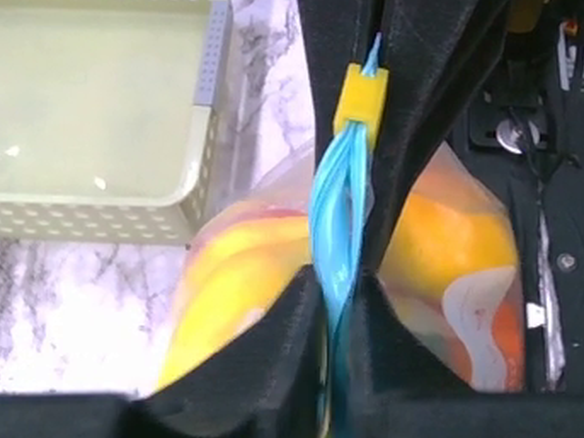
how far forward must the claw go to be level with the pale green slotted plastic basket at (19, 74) 30.5 centimeters.
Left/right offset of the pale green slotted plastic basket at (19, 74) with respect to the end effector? Left: 25.2 centimeters.
